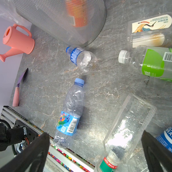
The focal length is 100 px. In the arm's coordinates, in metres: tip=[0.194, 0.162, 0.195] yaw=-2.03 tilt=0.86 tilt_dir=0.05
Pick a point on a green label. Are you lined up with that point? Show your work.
Green label: at (107, 166)
Where the gripper would land if lowered straight down: (123, 122)
Gap right in the picture ≈ -0.046 m
Gap up in the picture ≈ -0.087 m
Picture right, in the arm's axes = (cos(yaw), sin(yaw)) = (cos(-2.03), sin(-2.03)) = (-0.443, -0.896)
Picture up, in the arm's axes = (-sin(yaw), cos(yaw)) = (0.896, -0.443)
Move = gap right * picture right + gap up * picture up = -0.046 * (-0.443, -0.896) + (-0.087) * (0.896, -0.443) = (-0.058, 0.080) m
Goal = tip + move = (0.194, 0.162) + (-0.058, 0.080) = (0.136, 0.242) m
Length of the move = sqrt((-0.058)^2 + 0.080^2) = 0.099 m
Lined up (within 0.02 m)? 0.099 >= 0.02, so no
